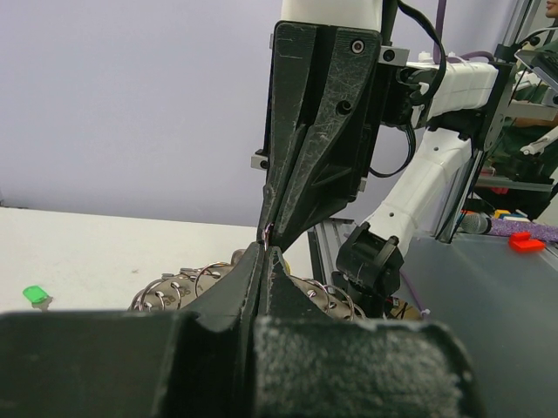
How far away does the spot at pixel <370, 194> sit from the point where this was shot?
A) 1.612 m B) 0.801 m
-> B)
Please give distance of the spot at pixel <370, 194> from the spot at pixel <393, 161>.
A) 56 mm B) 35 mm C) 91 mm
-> C)
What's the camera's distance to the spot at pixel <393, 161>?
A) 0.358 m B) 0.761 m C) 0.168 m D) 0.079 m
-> B)
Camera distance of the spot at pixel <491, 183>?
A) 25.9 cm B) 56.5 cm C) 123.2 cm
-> C)
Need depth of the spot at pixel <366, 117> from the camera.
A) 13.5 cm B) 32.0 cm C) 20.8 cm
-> C)
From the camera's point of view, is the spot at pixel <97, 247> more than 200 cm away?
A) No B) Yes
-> A)
